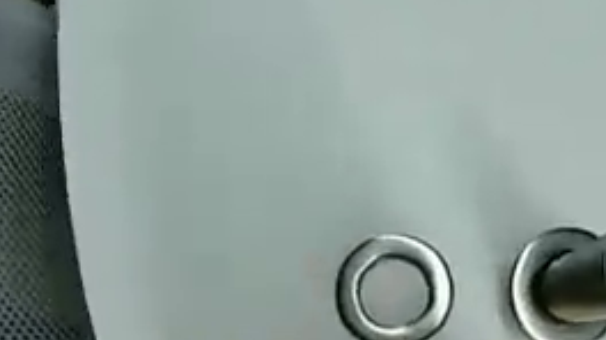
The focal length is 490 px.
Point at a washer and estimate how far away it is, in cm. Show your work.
Pixel: (398, 246)
Edges: (336, 292), (453, 292)
Size in the image = 453 − 336 = 117 px
Actual size ≈ 3.6 cm
Distance = focal length × actual size / size in the image = 490 × 3.6 / 117 = 15.1 cm
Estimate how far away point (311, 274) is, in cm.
15.0
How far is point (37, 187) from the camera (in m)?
0.188
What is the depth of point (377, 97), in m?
0.171
